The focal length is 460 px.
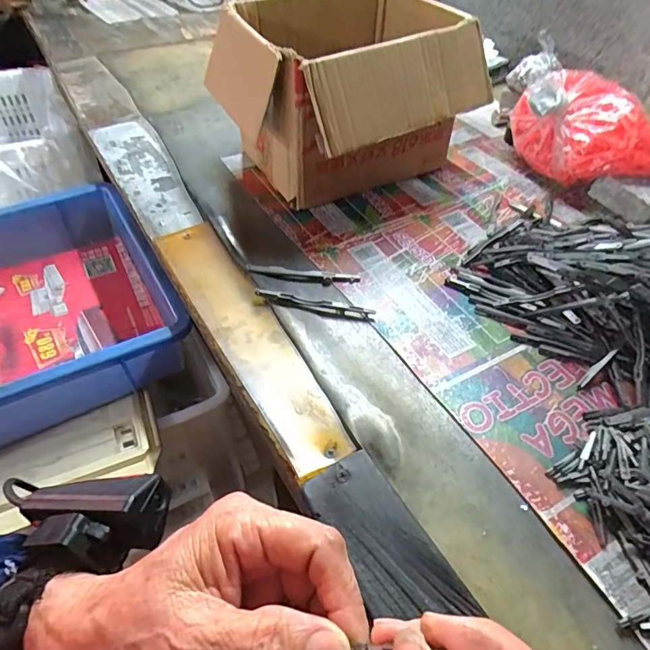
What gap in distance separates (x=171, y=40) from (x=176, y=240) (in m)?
0.600

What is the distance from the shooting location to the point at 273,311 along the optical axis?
1.267 ft

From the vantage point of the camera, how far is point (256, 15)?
0.469 meters

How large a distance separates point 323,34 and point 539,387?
46.6cm

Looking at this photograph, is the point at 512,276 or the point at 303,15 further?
the point at 303,15

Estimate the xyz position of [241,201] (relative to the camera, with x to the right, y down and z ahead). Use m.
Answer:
(-0.095, -0.140, 0.523)

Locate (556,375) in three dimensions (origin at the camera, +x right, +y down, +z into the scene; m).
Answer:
(0.177, 0.039, 0.353)

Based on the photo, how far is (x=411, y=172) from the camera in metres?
0.532

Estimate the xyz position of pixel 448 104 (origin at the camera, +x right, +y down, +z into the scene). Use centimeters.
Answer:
(11.9, -21.4, 44.7)

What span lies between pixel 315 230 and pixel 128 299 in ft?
0.791

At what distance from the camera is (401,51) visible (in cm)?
41.1

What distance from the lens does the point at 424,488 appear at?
29.1 centimetres

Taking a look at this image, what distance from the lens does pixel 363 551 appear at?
0.258 m

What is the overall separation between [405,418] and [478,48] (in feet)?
1.181

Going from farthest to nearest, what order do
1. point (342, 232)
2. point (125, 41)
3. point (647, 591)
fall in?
point (125, 41) → point (342, 232) → point (647, 591)

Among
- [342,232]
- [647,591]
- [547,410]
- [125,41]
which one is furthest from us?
[125,41]

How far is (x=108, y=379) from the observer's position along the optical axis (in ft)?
1.355

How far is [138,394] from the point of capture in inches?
17.80

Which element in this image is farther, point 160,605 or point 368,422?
point 368,422

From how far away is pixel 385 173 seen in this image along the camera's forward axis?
1.680 ft

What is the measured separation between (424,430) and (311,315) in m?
0.133

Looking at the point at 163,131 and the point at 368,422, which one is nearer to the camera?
the point at 368,422

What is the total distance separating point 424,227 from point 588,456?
269 mm
